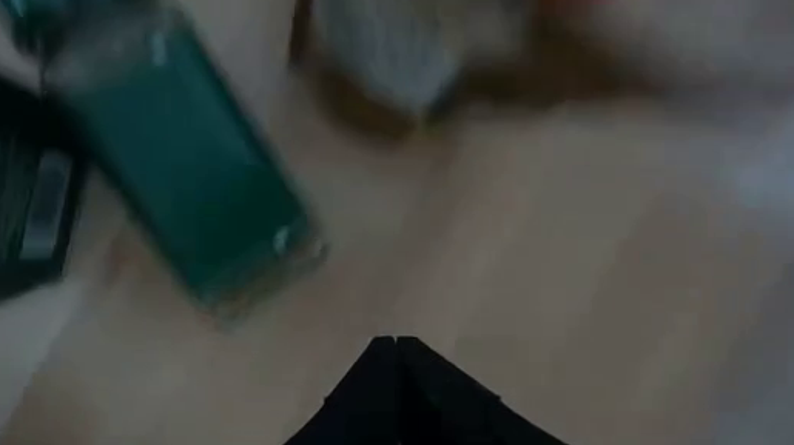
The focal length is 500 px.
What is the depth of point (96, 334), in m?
0.173
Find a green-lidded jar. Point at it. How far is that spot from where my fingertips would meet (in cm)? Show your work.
Where the fingertips would meet: pixel (397, 356), depth ≈ 10.9 cm
Green-lidded jar: pixel (181, 151), depth ≈ 13.1 cm
Ahead = object depth - fingertip depth = 13.1 - 10.9 = 2.2 cm
Right of the fingertips ≈ -5.5 cm
Down from the fingertips ≈ -5.0 cm
Total distance = √(ahead² + right² + down²) = √(2.2² + (-5.5)² + (-5.0)²) = 7.8 cm
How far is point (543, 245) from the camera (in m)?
0.204
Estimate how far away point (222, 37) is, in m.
0.171
